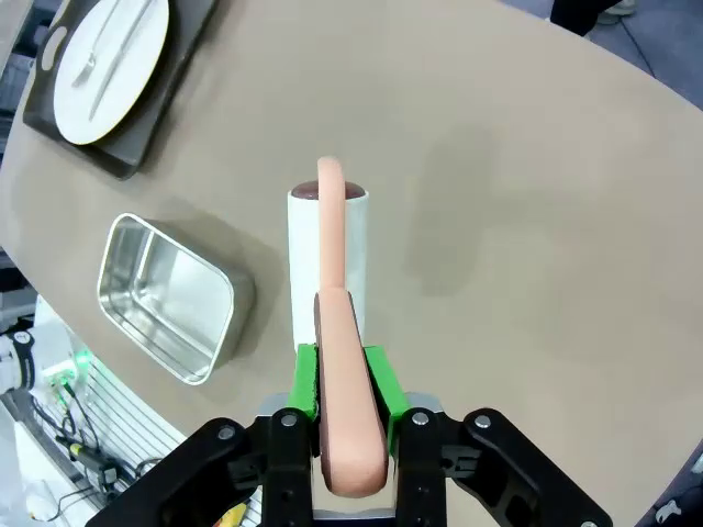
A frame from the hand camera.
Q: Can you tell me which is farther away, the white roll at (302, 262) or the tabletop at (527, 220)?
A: the tabletop
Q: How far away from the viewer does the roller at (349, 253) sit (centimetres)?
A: 20.2 cm
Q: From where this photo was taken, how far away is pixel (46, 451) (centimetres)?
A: 76.8 cm
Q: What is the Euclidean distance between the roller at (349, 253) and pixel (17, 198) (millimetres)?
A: 719 mm
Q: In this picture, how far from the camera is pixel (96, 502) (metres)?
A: 0.730 m
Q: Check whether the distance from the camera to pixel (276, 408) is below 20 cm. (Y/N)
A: Y
